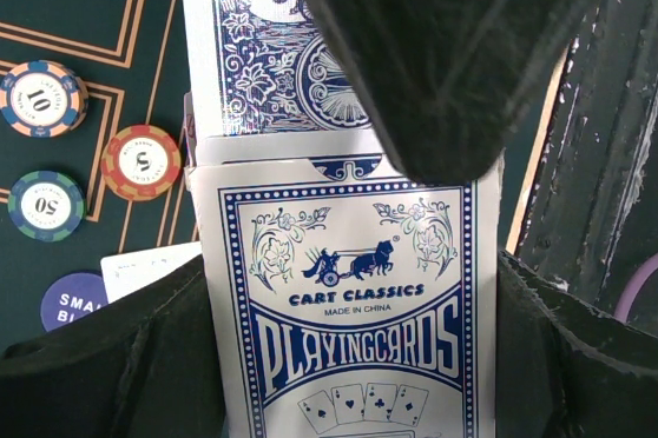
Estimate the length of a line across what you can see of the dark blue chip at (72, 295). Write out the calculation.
Actual size ≈ 4.0 cm
Edge pixels: (40, 312), (103, 281)
Size in the image = sqrt((103 - 40)^2 + (312 - 281)^2) = 70 px
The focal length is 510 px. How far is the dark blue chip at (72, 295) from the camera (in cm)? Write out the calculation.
Depth = focal length * actual size / size in the image = 510 * 4.0 / 70 = 29.1 cm
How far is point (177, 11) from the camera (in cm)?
28.8
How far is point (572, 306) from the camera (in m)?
0.10
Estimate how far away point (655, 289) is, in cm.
33.7
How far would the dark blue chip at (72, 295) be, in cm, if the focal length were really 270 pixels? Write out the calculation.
Depth = focal length * actual size / size in the image = 270 * 4.0 / 70 = 15.4 cm
